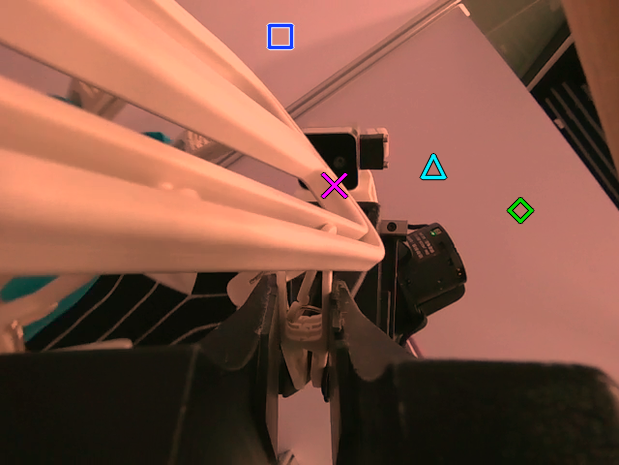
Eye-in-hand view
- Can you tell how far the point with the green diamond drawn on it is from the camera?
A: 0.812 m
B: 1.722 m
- A
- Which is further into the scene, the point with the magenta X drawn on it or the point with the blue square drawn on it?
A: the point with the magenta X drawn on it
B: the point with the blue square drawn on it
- B
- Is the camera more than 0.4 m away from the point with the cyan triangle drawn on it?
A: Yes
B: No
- A
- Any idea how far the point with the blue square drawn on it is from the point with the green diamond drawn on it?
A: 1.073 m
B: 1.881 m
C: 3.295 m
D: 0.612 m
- D
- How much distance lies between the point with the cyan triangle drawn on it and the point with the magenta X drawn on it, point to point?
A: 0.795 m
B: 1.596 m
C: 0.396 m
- A
